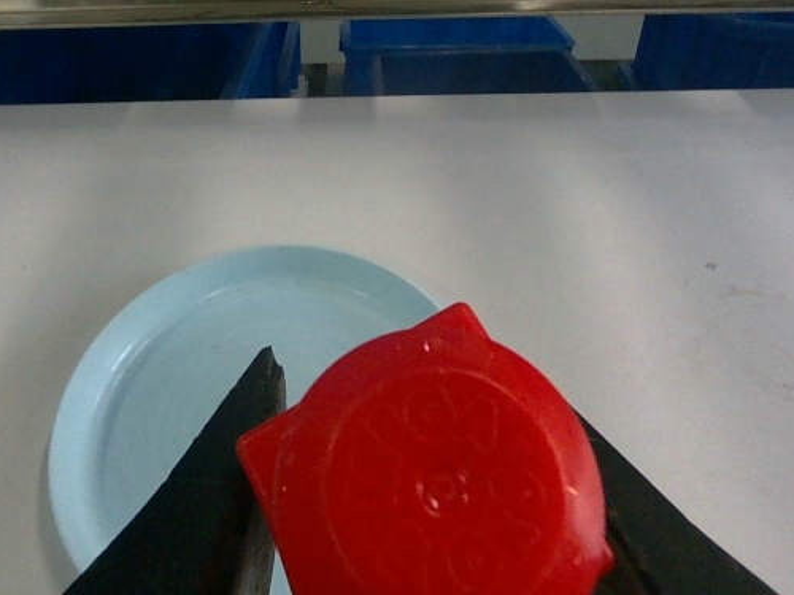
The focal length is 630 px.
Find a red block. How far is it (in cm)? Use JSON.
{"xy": [427, 467], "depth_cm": 6.3}
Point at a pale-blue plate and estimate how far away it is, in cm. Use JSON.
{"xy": [158, 389], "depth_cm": 29.1}
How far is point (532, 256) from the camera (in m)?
0.358
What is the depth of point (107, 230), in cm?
37.8
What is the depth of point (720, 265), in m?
0.352
